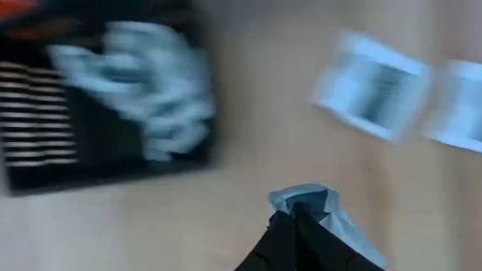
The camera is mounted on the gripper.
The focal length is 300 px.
> The small white packet at pixel x=374, y=83 less wide than 100 mm? Yes or no?
Yes.
> Of the black tray and the small white packet at pixel x=374, y=83, which is a longer way from the camera?
black tray
> What's the length of the vector from the black tray at pixel x=106, y=160 to the small white packet at pixel x=374, y=83, in millimetres?
205
